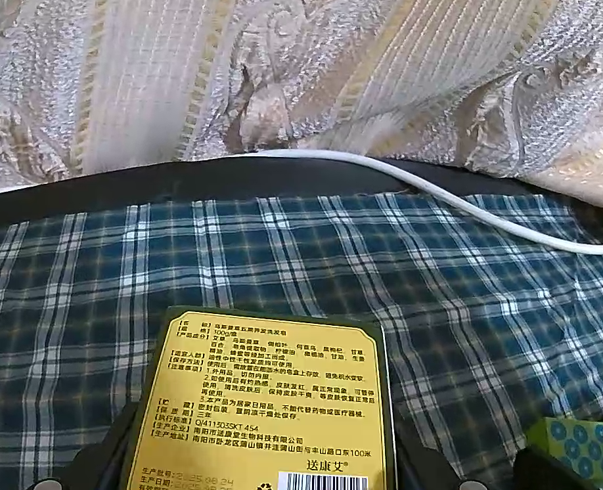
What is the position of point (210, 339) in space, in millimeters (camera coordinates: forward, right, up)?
(103, -24, -25)

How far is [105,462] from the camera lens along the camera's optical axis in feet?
0.236

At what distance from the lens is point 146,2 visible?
0.172 meters

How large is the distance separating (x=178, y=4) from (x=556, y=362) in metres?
0.267

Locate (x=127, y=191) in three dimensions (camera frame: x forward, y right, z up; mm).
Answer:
(226, -103, 35)

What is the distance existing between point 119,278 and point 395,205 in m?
0.169

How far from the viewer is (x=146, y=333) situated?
155 millimetres

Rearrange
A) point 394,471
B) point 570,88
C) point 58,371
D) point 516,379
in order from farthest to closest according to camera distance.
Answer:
point 570,88 > point 516,379 > point 58,371 > point 394,471

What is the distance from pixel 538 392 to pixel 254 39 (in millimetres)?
227

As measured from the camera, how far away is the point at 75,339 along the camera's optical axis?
0.479ft

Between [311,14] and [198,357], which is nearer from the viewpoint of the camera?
[198,357]

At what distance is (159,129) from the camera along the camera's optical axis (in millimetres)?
227

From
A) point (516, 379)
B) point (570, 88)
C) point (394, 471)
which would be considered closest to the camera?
point (394, 471)

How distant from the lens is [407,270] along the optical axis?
0.685 ft

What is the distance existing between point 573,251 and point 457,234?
0.306 ft

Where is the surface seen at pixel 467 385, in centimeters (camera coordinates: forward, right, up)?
(15.8, 7.4, -5.8)

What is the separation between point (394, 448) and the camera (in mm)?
87

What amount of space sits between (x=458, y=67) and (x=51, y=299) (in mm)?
248

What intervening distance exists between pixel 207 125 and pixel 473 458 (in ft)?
0.732

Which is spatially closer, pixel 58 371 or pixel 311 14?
pixel 58 371

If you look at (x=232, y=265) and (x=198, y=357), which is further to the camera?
(x=232, y=265)

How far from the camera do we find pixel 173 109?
21.9 centimetres

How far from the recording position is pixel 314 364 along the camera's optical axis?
0.102 meters
